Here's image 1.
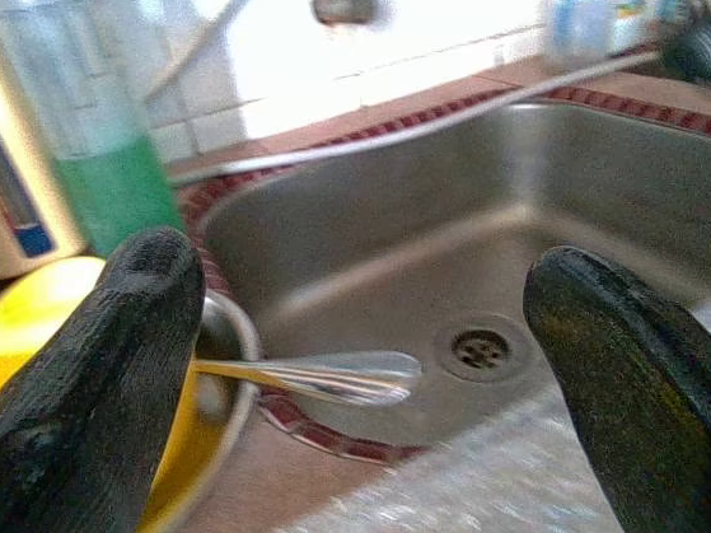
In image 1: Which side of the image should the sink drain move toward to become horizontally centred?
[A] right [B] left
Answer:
B
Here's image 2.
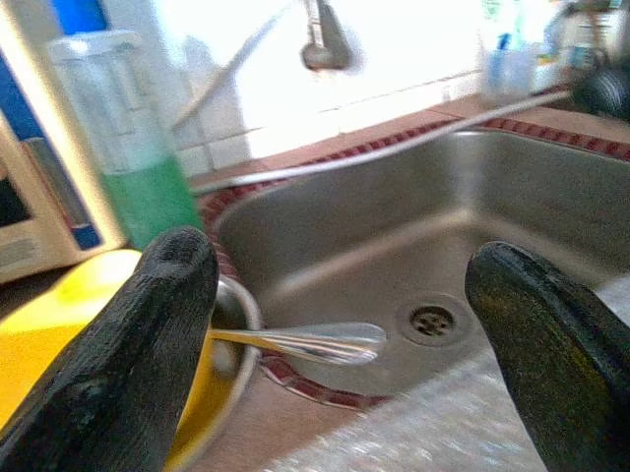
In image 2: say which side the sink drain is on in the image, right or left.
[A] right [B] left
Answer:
A
